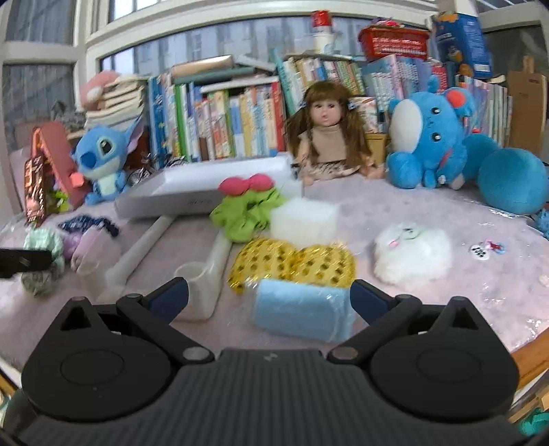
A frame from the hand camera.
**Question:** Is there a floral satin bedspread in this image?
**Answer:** No

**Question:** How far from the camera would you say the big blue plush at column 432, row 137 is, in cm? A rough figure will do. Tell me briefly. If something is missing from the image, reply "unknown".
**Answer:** From the lens, the big blue plush at column 432, row 137 is about 42 centimetres away.

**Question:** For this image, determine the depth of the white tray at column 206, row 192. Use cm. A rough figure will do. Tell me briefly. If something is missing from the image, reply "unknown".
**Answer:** The distance between the lens and the white tray at column 206, row 192 is 35 centimetres.

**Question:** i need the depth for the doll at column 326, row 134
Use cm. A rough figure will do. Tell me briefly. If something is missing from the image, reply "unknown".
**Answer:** The doll at column 326, row 134 sits 52 centimetres from the camera.

